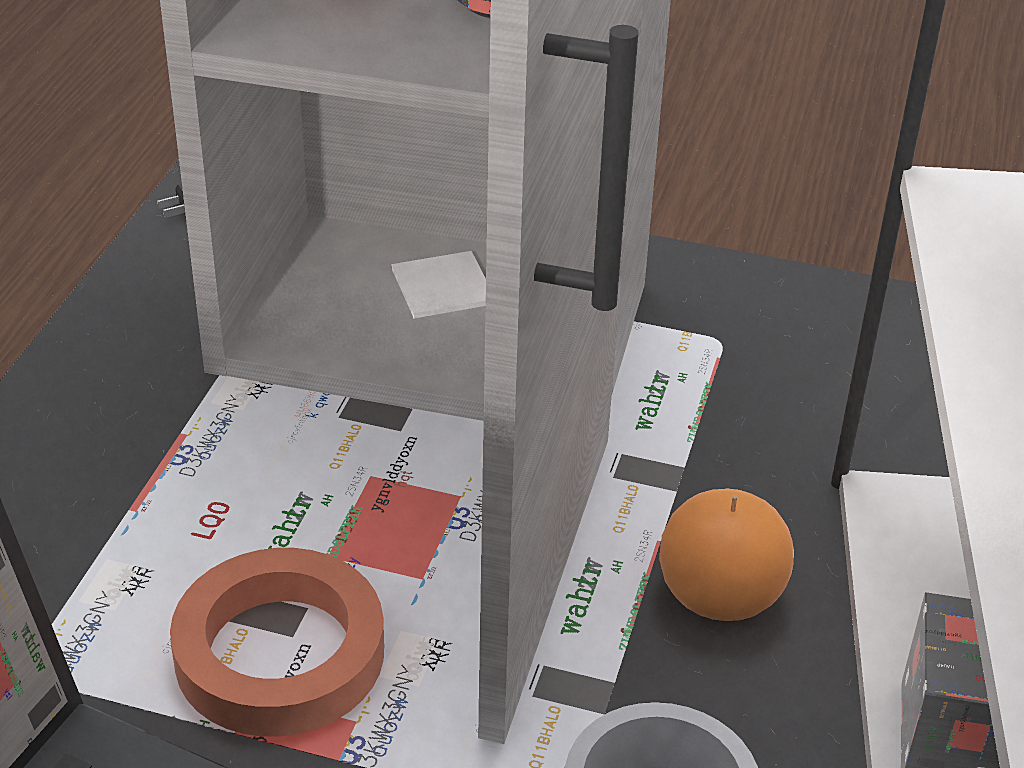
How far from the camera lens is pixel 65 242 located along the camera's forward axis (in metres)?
2.326

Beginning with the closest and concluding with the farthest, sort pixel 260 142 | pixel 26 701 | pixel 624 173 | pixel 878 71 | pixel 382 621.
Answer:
pixel 624 173 → pixel 26 701 → pixel 382 621 → pixel 260 142 → pixel 878 71

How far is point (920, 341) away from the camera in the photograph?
1.155m

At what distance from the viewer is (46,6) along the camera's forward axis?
2829mm

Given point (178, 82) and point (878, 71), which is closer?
point (178, 82)

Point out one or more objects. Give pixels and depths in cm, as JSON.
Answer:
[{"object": "tile", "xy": [441, 284], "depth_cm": 115.7}]

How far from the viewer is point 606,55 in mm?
647

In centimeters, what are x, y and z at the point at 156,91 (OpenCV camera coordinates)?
(-54.5, -44.8, 263.2)

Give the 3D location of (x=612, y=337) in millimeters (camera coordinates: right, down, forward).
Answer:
(58, -27, 996)

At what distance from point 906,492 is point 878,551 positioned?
0.182 feet

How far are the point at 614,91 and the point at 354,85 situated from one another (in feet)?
1.057

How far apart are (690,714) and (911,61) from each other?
2.104 meters

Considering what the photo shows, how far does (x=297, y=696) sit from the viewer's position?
879 mm

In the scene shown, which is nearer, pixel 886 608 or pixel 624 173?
pixel 624 173

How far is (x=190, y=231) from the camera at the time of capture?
1039 millimetres

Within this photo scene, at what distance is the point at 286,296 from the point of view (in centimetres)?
115.0

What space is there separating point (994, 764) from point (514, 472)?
0.287 metres

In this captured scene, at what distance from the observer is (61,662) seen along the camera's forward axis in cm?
87.0
